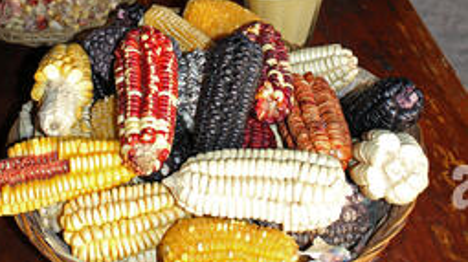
true width of the corn cob seen at (263,187) (centimetres) = 5.6
the red corn cob seen at (44,174) camera range (centimetres) = 98.9
